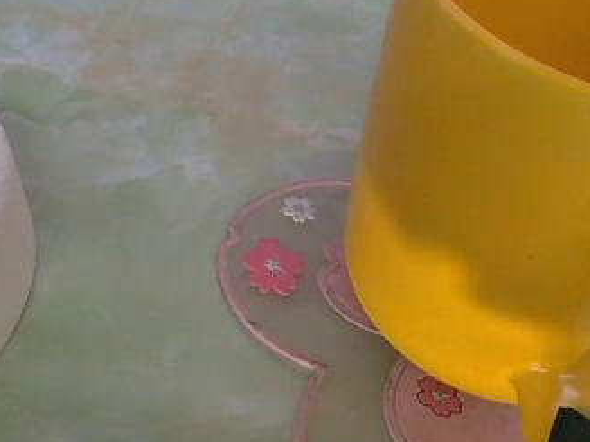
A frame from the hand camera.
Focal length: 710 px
1. Moving forward 4.9 centimeters along where it's aimed, does the hand stay short of the glossy yellow cup at column 558, row 216? Return a boolean.
False
2. Q: lateral offset of the glossy yellow cup at column 558, row 216 from the end effector's fingertips. (Unit: centimeters) Just the number. Count right as positive.
5.6
